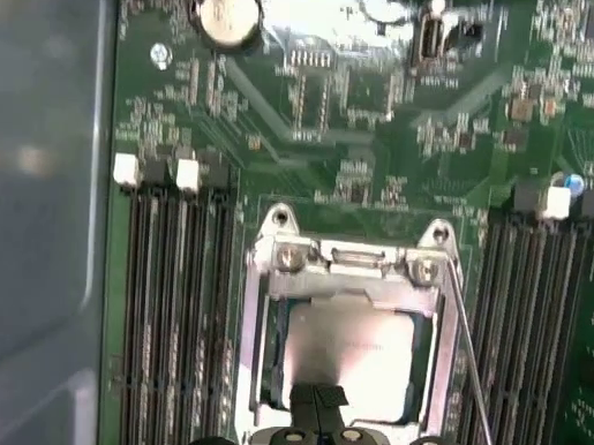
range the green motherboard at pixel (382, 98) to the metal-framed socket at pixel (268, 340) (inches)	4
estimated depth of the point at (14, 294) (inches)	5
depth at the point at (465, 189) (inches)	6
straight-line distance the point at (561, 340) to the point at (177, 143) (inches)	6
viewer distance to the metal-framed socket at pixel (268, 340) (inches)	6
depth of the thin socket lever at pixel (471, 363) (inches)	6
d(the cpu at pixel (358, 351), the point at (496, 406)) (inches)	2
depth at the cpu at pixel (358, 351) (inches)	6
